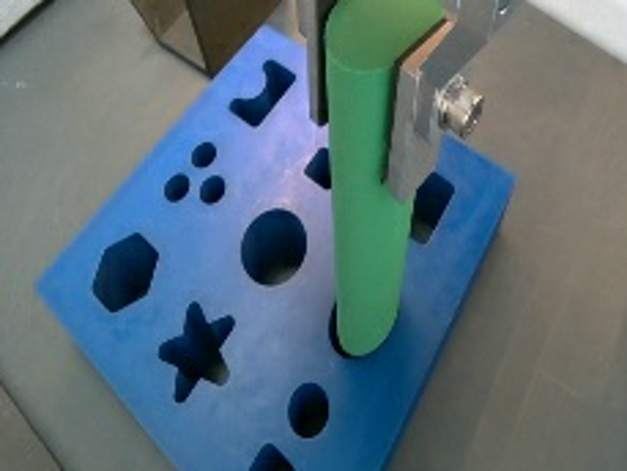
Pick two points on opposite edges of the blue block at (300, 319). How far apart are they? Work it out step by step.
Physical size ≈ 23.2 cm
Opposite edges: (107, 201), (420, 392)
Size in pixels = sqrt((420 - 107)^2 + (392 - 201)^2) = 367 px
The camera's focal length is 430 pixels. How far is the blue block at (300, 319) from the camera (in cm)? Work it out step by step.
Depth = focal length * physical size / size in pixels = 430 * 23.2 / 367 = 27.2 cm
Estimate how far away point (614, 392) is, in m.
0.272
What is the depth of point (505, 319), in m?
0.297
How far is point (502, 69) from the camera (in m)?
0.395
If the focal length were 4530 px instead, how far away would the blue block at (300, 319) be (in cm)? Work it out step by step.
Depth = focal length * physical size / size in pixels = 4530 * 23.2 / 367 = 286.4 cm
